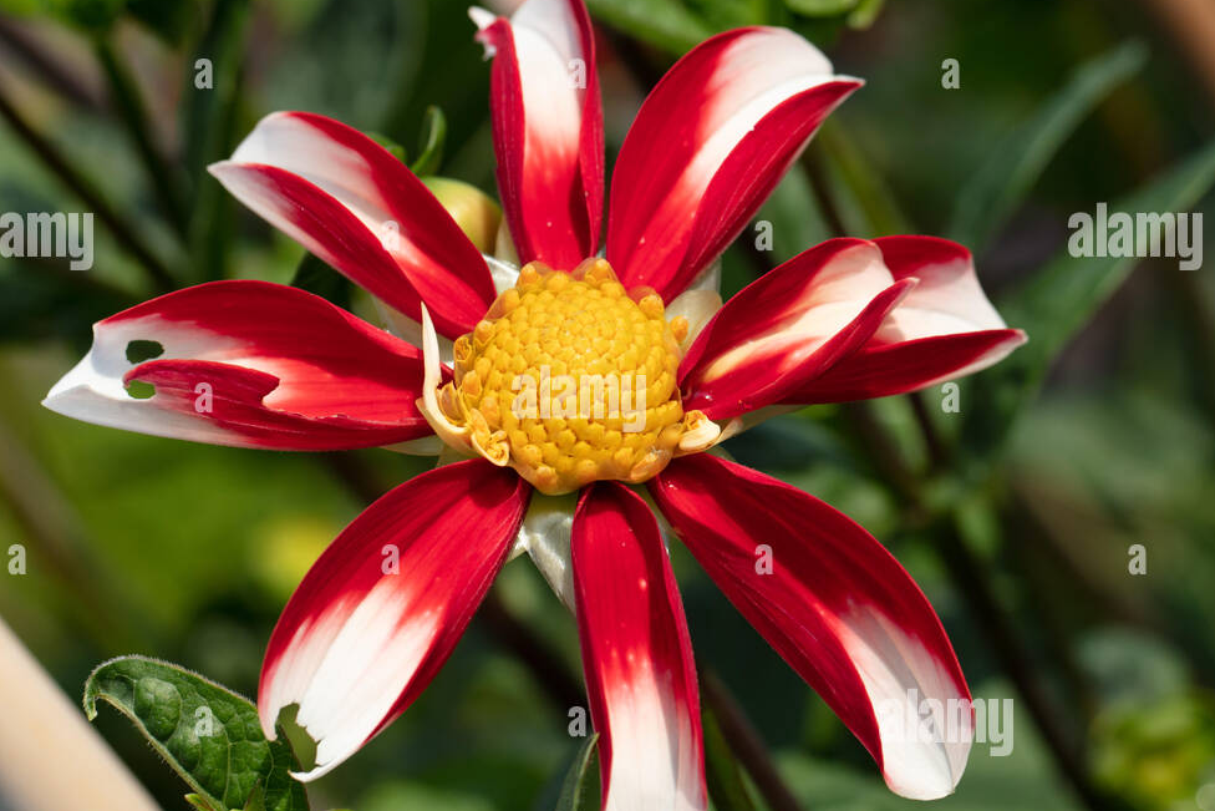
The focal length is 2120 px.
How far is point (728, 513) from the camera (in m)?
0.190
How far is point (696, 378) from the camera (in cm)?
19.7
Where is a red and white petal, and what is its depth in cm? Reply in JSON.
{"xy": [637, 680], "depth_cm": 18.4}
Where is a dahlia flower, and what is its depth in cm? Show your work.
Position in the image: (547, 412)
Edges: (215, 170), (960, 672)
Apparent size = √((960 - 215)² + (672 - 170)²) = 898 px
Actual size ≈ 8.0 cm
Depth = focal length × actual size / apparent size = 2120 × 8.0 / 898 = 18.9 cm
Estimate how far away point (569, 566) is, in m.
0.189
